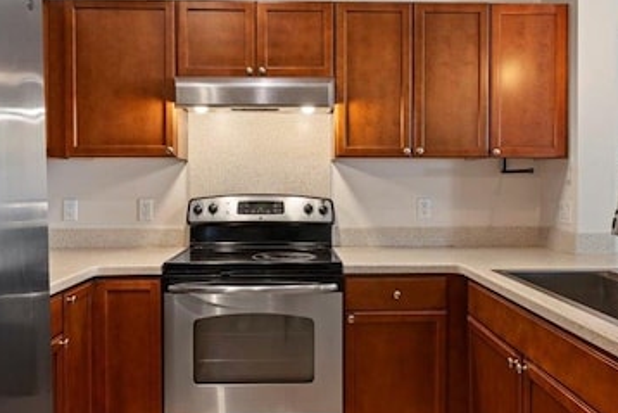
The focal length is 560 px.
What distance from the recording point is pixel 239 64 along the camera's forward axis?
2689 millimetres

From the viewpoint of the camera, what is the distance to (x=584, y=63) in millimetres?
2655

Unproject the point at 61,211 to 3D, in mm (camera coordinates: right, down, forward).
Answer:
(-1315, 25, 2999)

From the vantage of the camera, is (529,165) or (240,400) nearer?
(240,400)

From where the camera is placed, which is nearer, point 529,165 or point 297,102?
point 297,102

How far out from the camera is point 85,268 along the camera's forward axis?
92.3 inches

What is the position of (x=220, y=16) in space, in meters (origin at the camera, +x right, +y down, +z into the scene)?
(-0.43, -0.91, 2.67)

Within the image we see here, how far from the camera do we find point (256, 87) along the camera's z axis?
2.58 m

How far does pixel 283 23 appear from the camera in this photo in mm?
2687

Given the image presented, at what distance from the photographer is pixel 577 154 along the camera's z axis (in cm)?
269

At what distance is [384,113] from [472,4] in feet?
2.22

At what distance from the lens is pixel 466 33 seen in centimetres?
273

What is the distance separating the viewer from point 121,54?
2.66 metres

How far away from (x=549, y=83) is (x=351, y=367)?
166cm

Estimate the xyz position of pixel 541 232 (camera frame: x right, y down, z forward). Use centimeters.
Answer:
(125, 14, 304)

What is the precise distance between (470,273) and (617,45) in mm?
1594

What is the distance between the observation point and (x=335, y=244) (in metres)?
3.07

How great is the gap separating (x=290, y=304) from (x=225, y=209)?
0.72 metres

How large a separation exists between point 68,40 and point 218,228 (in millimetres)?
1159

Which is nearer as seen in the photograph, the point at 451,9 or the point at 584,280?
the point at 584,280

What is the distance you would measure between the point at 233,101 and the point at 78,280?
1017 mm
